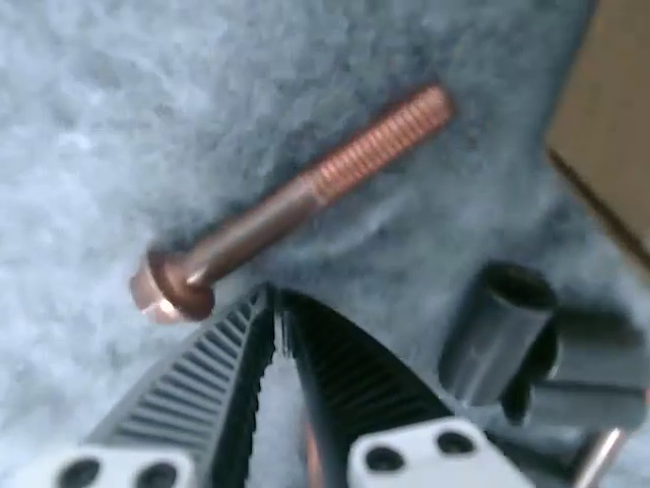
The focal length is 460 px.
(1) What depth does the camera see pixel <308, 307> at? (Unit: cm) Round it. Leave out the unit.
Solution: 12
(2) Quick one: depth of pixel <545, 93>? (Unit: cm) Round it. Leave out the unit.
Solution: 10
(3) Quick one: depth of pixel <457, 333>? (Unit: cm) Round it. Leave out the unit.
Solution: 13
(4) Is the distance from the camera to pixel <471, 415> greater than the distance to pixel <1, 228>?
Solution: Yes
